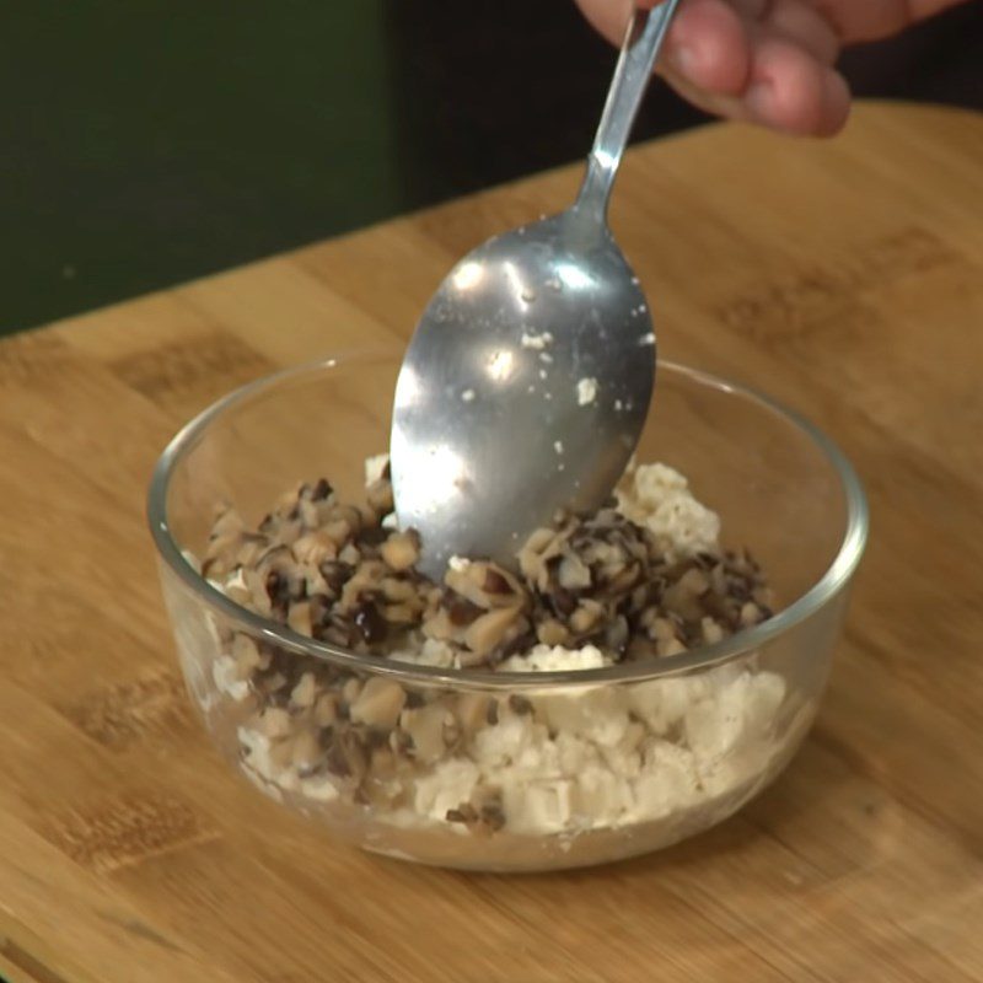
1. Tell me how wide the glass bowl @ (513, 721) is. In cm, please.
Approx. 11.9cm
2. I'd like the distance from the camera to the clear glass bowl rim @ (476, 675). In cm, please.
Approx. 56.6cm
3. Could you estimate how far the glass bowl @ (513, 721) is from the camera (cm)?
Approx. 57.4cm
